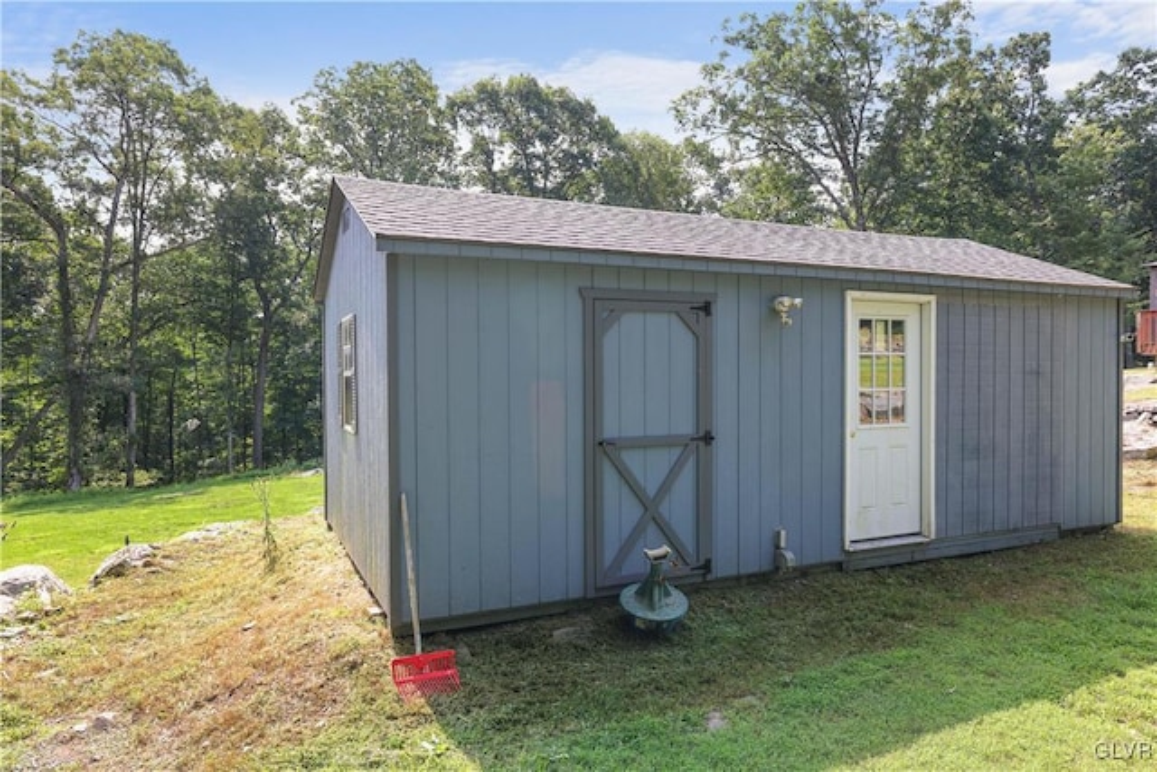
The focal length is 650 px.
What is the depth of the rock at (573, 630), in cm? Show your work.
Endpoints: (553, 642), (592, 622)
True size: about 26.7 cm
Size in pixels = sqrt((592 - 553)^2 + (642 - 622)^2) = 44 px
Distance from the camera = focal length * true size / size in pixels = 650 * 26.7 / 44 = 394.4 cm
